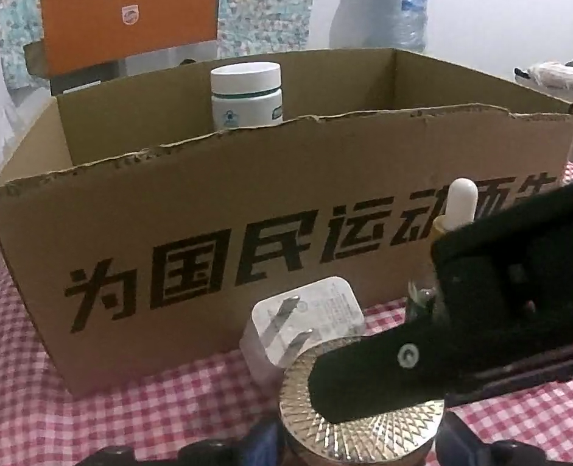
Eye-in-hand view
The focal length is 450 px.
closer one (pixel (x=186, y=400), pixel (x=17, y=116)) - Pixel (x=186, y=400)
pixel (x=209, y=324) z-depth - 21.0 centimetres
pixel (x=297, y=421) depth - 13.0 centimetres
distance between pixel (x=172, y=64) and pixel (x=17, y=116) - 87.8 centimetres
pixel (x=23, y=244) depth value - 15.8 centimetres
